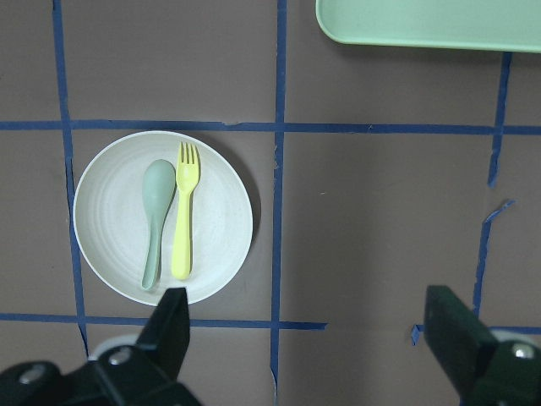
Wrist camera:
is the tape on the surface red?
no, it's blue

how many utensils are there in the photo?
two

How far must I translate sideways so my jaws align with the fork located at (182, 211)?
left: 124mm

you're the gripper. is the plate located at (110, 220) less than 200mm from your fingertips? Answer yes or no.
no

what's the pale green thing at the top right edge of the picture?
looks like a tray or shallow bin

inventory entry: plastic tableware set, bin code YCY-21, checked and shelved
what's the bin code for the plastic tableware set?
YCY-21

